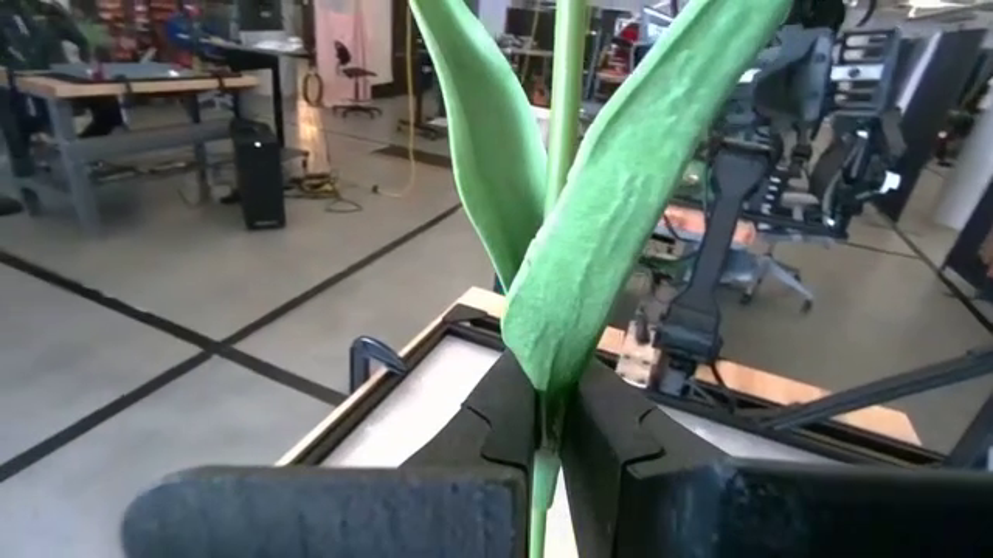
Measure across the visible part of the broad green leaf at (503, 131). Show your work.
True size: about 1.8 cm
Endpoints: (451, 145), (536, 123)
Size in pixels = sqrt((536 - 451)^2 + (145 - 123)^2) = 88 px
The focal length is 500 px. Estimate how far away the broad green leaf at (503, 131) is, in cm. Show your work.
Depth = focal length * true size / size in pixels = 500 * 1.8 / 88 = 10.2 cm
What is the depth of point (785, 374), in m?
2.387
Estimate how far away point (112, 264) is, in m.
2.669
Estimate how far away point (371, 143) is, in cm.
544.7
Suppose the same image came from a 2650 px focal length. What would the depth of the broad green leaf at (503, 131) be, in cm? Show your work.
Depth = focal length * true size / size in pixels = 2650 * 1.8 / 88 = 54.2 cm
